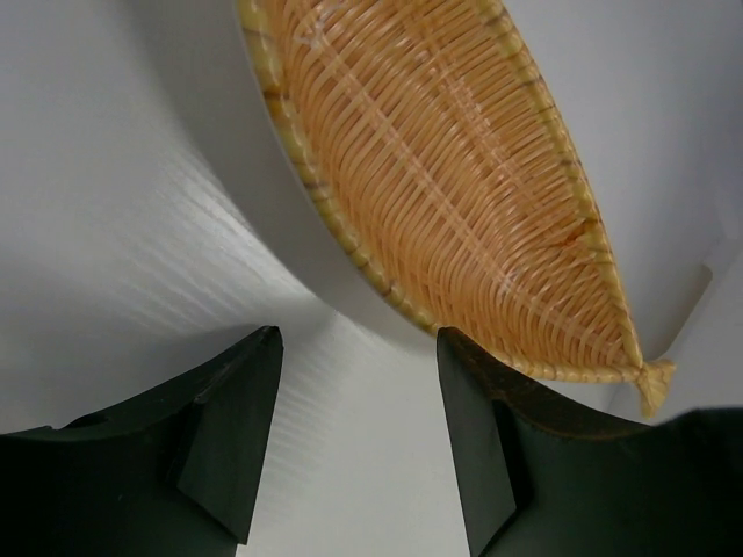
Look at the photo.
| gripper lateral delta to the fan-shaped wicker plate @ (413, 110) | right: 20 mm |
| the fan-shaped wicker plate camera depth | 164 mm |
